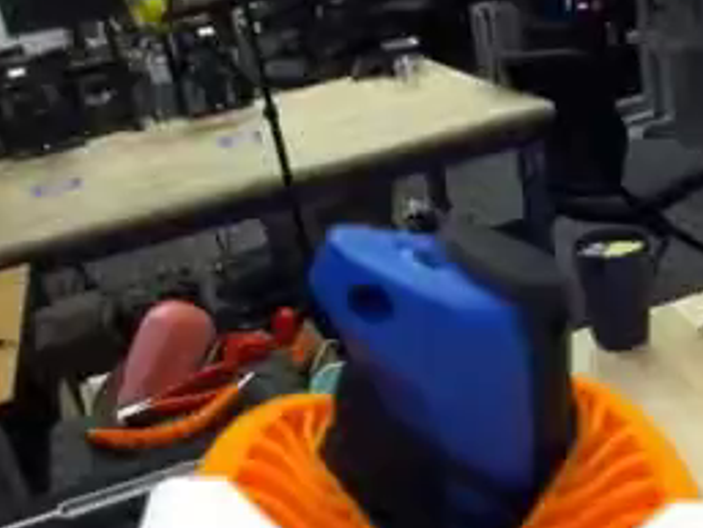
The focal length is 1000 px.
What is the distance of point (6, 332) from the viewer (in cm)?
166.0

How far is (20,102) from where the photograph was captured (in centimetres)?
309.6

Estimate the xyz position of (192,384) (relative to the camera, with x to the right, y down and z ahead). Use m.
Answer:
(-0.162, 0.125, 1.037)

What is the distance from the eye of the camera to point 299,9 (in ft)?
16.527

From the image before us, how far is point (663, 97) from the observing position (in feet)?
13.915

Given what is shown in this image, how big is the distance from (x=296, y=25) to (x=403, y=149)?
9.259ft

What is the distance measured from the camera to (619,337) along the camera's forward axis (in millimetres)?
994

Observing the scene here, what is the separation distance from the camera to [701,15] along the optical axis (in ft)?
13.501

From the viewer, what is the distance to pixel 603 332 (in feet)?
3.285

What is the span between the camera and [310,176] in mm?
2327

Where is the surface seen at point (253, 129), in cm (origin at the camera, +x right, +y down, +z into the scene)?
(-25.9, -35.7, 274.0)

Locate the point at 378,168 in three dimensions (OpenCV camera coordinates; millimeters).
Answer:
(67, -223, 2364)

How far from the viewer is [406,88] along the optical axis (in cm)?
287.9

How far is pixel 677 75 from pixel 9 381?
3.419 m
